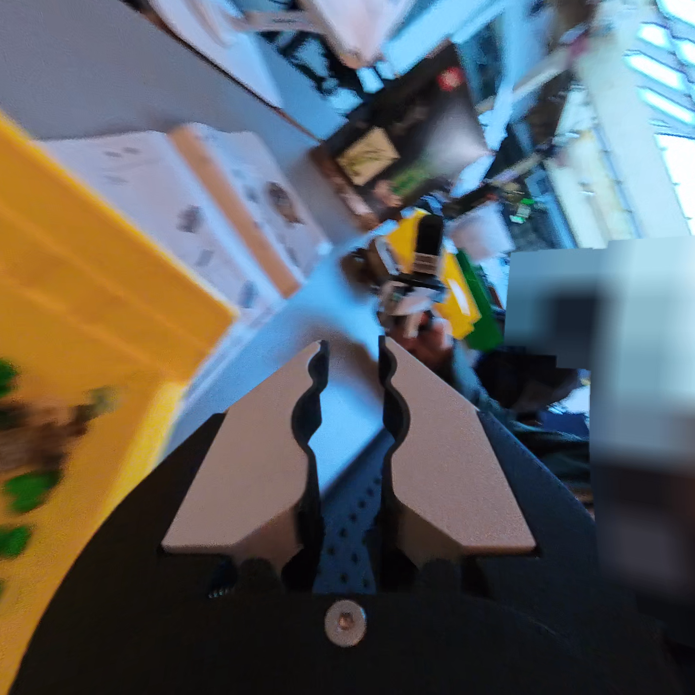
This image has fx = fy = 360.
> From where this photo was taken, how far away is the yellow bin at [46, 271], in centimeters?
13.9 centimeters
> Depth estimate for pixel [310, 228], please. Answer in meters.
0.522 meters
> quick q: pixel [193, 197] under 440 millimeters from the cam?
yes
